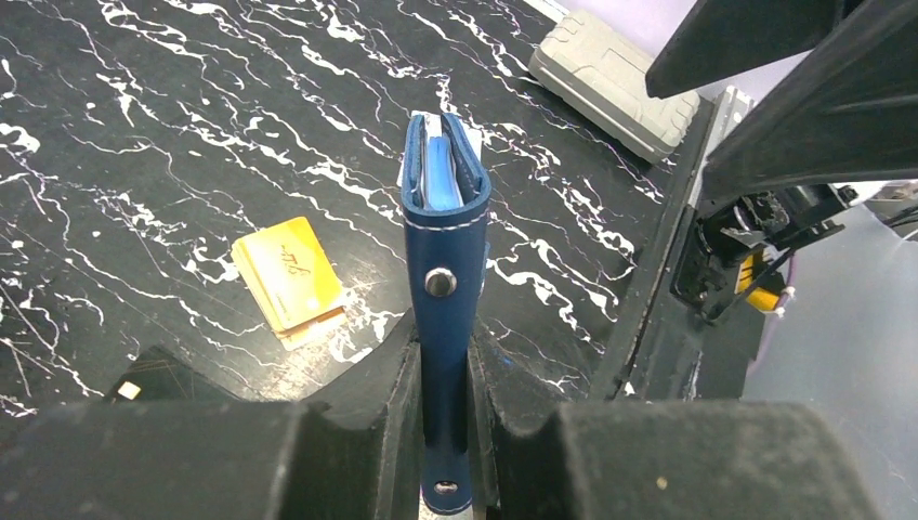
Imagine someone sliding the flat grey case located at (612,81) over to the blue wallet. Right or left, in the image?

left

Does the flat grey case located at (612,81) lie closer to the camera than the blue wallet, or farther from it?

farther

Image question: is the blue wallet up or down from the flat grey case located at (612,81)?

down

